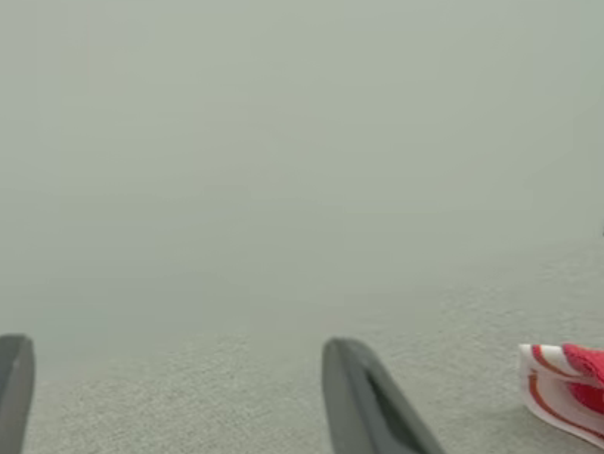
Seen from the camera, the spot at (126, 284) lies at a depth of 67cm.
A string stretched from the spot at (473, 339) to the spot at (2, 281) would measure 39cm.
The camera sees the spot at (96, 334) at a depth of 66cm.
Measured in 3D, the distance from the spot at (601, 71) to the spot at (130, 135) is 66cm.
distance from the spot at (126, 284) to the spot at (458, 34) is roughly 44cm
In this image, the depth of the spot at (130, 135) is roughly 63cm.
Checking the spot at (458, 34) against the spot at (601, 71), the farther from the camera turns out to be the spot at (601, 71).
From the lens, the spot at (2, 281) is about 59cm away.
